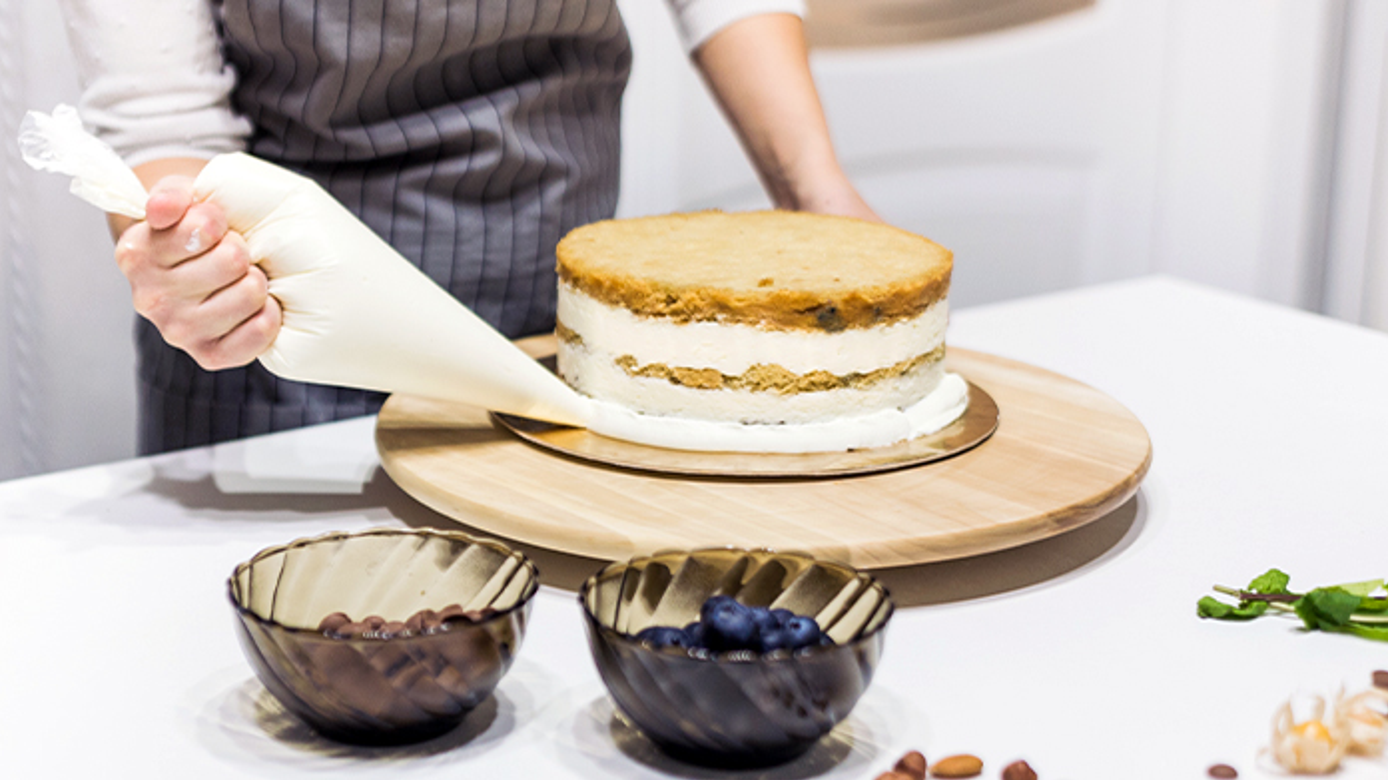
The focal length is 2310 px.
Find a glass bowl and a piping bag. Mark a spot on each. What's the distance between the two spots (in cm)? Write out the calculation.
Glass bowl: pixel (381, 661), depth ≈ 87.9 cm
Piping bag: pixel (330, 282), depth ≈ 109.2 cm
Gap across the image ≈ 16.2 cm
Depth gap = 109.2 - 87.9 = 21.3 cm
Distance = sqrt(gap across the image^2 + depth gap^2) = sqrt(16.2^2 + 21.3^2) = 26.8 cm
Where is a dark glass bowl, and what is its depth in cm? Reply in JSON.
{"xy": [734, 681], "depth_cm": 86.0}
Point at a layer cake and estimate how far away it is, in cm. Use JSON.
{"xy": [752, 316], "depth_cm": 114.2}
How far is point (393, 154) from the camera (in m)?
1.356
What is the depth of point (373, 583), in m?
0.949
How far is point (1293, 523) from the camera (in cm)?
112.3
